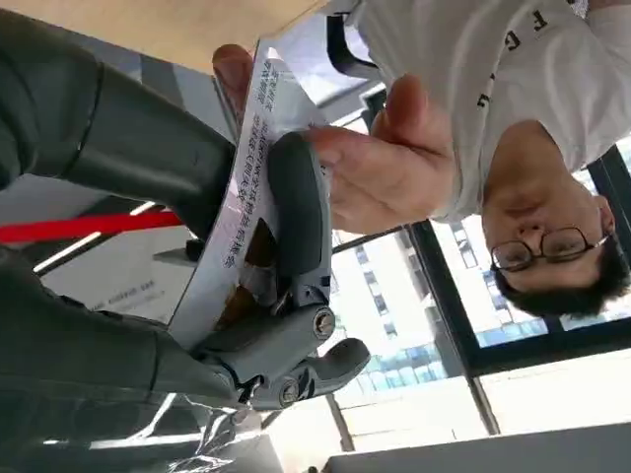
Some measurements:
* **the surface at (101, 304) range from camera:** 373.1 cm
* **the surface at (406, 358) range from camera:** 382.9 cm
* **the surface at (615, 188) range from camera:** 287.5 cm
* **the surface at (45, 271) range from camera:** 391.3 cm
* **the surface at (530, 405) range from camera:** 332.6 cm
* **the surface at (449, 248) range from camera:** 345.0 cm
